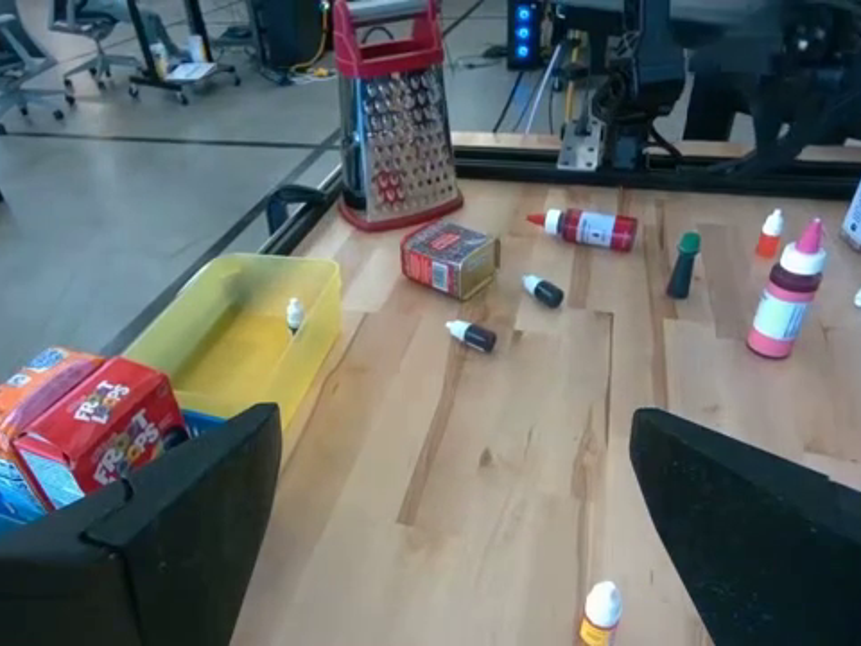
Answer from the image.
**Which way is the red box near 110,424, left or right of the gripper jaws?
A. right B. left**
B

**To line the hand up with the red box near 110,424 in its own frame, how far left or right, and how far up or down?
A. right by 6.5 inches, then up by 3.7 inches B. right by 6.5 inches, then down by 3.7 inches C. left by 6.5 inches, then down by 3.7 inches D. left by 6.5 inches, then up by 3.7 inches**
C

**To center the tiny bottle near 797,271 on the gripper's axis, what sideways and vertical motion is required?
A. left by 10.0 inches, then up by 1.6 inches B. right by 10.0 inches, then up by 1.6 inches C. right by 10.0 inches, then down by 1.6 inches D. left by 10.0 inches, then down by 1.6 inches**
C

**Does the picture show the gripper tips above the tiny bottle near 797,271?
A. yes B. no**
B

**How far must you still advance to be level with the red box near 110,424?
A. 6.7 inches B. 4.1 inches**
A

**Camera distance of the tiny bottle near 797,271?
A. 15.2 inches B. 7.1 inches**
A

